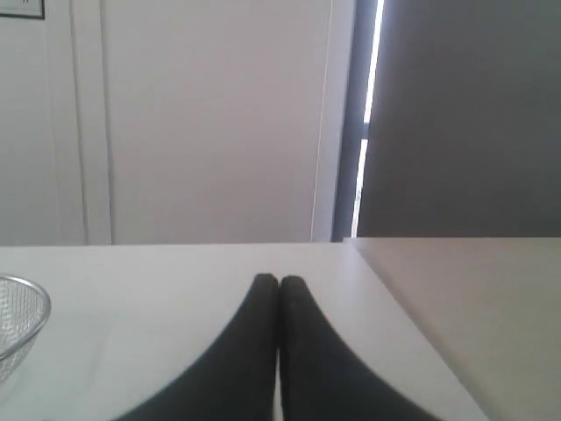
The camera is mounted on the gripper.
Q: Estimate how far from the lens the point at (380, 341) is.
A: Depth: 50.8 centimetres.
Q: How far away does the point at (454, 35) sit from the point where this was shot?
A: The depth is 85.5 centimetres.
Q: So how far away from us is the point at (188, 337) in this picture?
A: About 50.6 centimetres from the camera.
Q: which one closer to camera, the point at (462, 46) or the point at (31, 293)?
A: The point at (31, 293), by the look of it.
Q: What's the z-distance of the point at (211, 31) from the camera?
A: I'd estimate 85.2 centimetres.
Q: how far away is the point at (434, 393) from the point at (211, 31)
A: My estimate is 72.3 centimetres.
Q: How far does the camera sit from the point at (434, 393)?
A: 42.7 centimetres, roughly.
